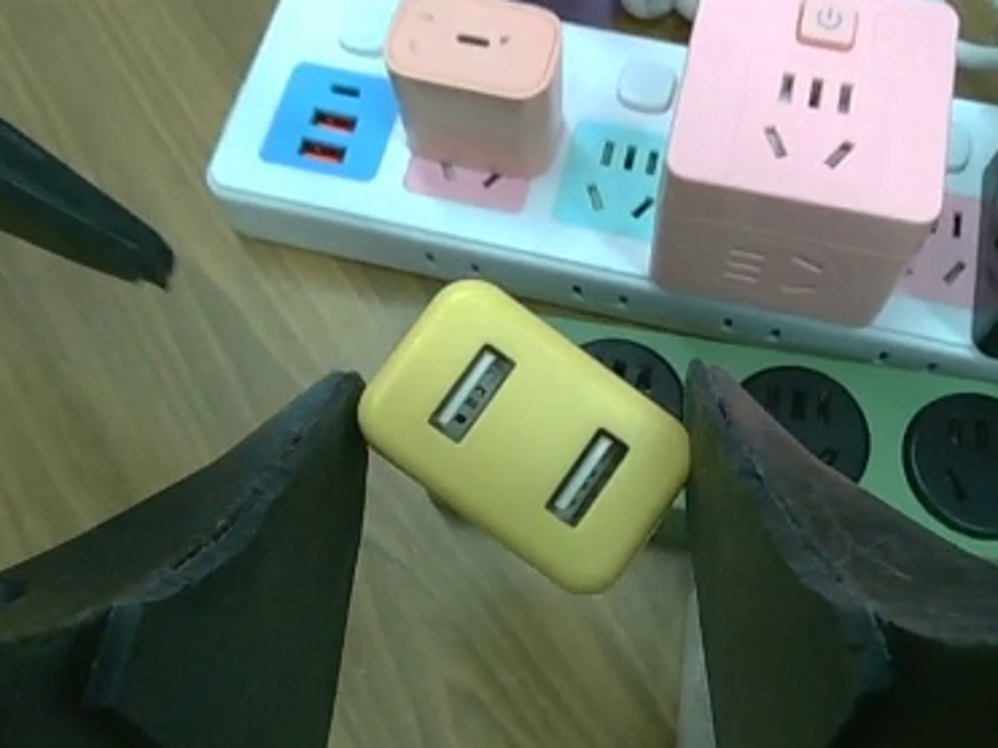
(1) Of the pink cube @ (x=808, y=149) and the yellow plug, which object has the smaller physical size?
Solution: yellow plug
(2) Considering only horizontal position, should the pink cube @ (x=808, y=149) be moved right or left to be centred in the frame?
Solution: left
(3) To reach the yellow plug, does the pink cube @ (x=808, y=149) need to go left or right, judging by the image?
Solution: left
